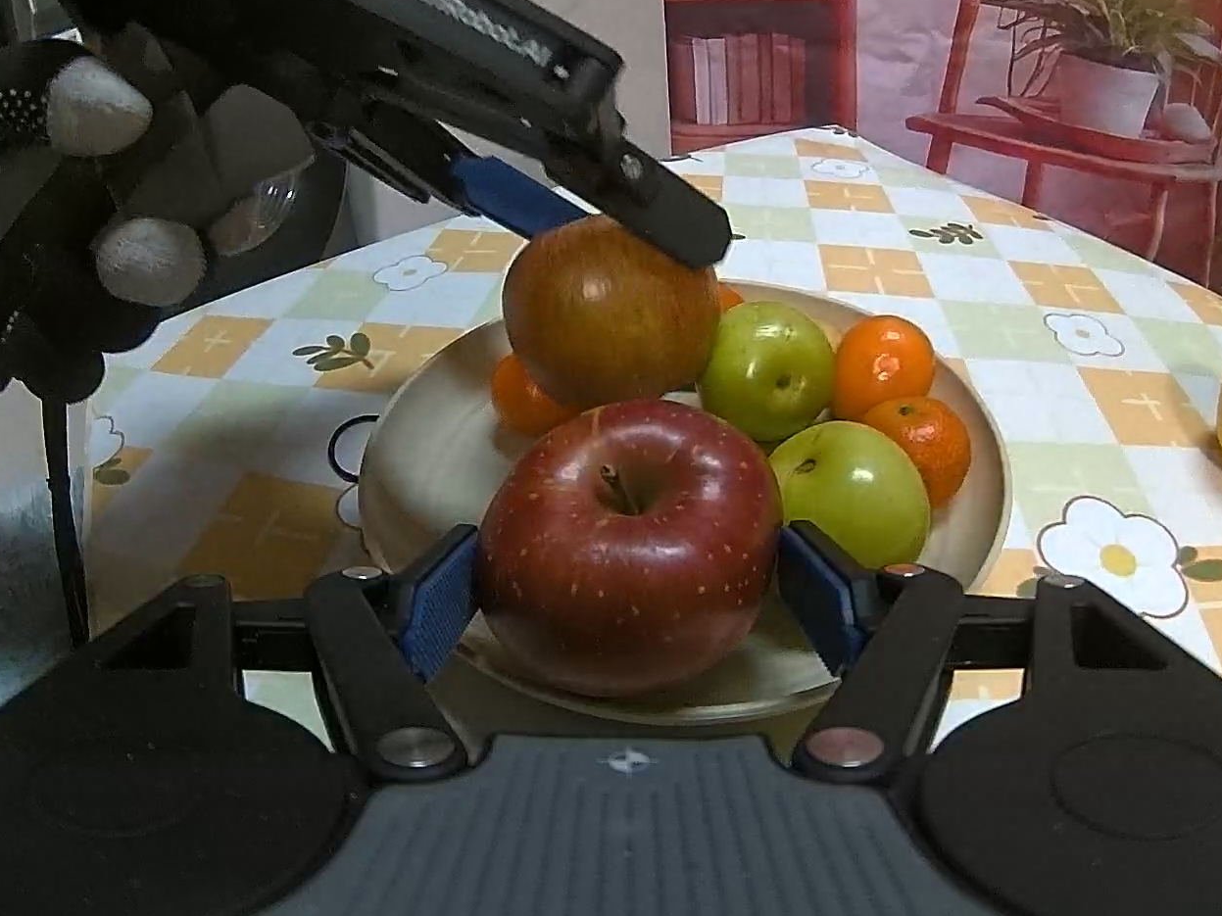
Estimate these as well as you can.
**Question:** If this photo were flipped top to bottom, would the orange fruit at pixel [935, 438] appear to the left or right of the deep red apple at pixel [624, 566]? Return JSON.
**Answer:** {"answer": "right"}

**Question:** Using a heat-style depth colormap where near is light and far is dark, would the deep red apple at pixel [624, 566] or the orange fruit at pixel [935, 438] be the darker patch? Answer the orange fruit at pixel [935, 438] or the deep red apple at pixel [624, 566]. Return JSON.
**Answer:** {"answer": "the orange fruit"}

**Question:** To keep the orange fruit at pixel [935, 438] in view, which half of the photo should you cover, the right or left? Return JSON.
**Answer:** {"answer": "left"}

**Question:** A laser rangefinder at the camera fires one pulse that strikes both the orange fruit at pixel [935, 438] and the deep red apple at pixel [624, 566]. Does the reflection off the orange fruit at pixel [935, 438] come back later? Return JSON.
**Answer:** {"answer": "yes"}

